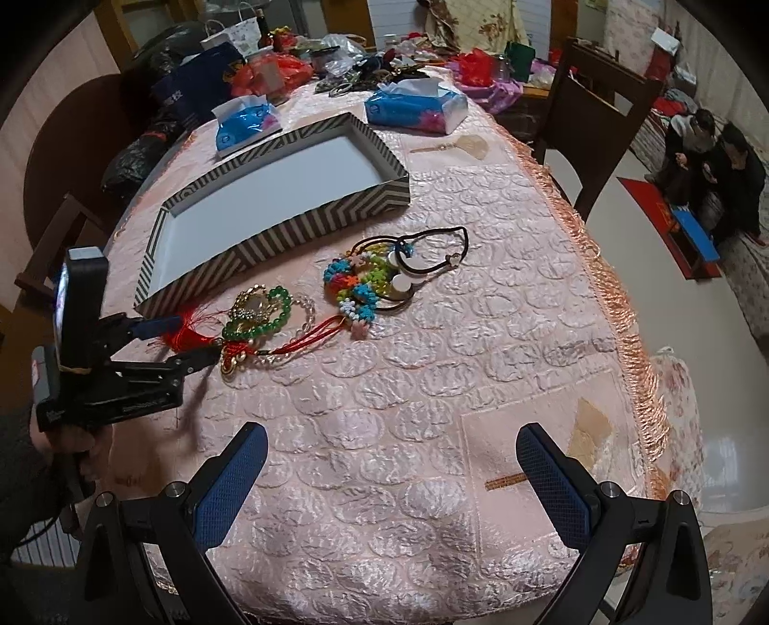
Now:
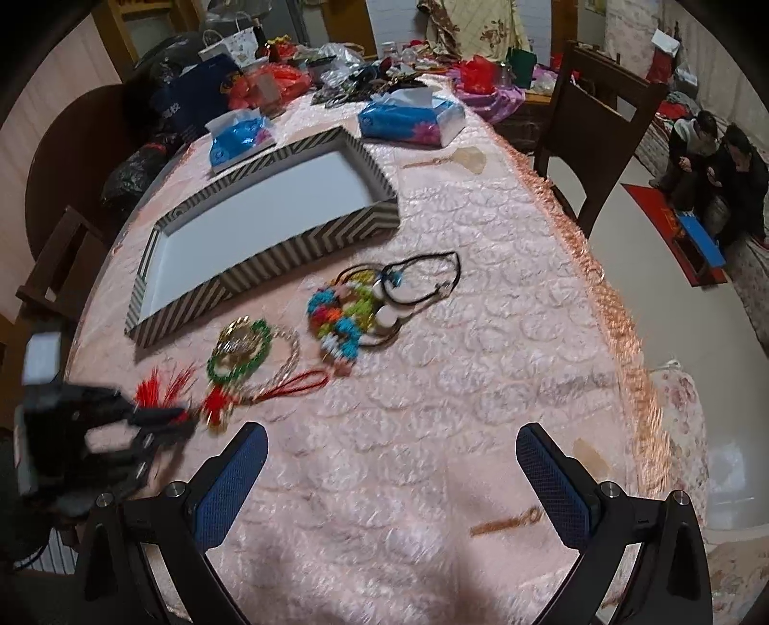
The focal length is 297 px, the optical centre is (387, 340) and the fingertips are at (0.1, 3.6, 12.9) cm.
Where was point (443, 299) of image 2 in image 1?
[453, 270]
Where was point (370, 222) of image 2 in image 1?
[383, 199]
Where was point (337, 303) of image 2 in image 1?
[352, 272]
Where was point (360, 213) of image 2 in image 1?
[373, 190]
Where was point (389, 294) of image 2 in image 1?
[403, 262]
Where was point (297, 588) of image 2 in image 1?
[315, 553]
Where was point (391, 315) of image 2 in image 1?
[405, 282]
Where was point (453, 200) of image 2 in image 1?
[458, 182]
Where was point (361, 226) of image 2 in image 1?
[374, 202]
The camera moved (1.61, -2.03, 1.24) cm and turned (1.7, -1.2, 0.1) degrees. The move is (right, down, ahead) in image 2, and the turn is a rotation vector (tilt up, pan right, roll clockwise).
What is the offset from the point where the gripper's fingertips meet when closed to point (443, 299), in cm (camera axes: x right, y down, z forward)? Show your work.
In image 1: (453, 270)
Lens distortion: too large to triangulate
Estimated depth ≈ 22.8 cm
Right of the camera = (x − centre x) × depth / focal length = (443 − 387) × 22.8 / 297 = 4.3 cm
Down from the camera = (y − centre y) × depth / focal length = (299 − 340) × 22.8 / 297 = -3.1 cm
From the fingertips = (right, down, depth) − fingertips = (4.3, -3.1, 22.8) − (0.1, 3.6, 12.9) = (4.2, -6.7, 9.9) cm
Between the fingers? no
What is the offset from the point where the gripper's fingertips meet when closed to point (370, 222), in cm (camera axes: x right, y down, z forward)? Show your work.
In image 1: (383, 199)
Lens distortion: small
Without the rotation = (383, 199) rotated by (-1.7, 1.2, -0.1) degrees = (389, 210)
Disparity in x = 389 − 370 = 19 px
Pixels from centre = 389 − 387 = 2 px
Depth = (focal length × move right − pixels from centre × move ahead) / disparity = (297 × 1.61 − 2 × 1.24) / 19 = (478.17 − 2.48) / 19 = 475.69 / 19 = 25.0 cm
Right of the camera ≈ -1.5 cm
Down from the camera ≈ -10.6 cm
From the fingertips = (right, down, depth) − fingertips = (-1.5, -10.6, 25.0) − (0.1, 3.6, 12.9) = (-1.6, -14.2, 12.1) cm
Between the fingers? no
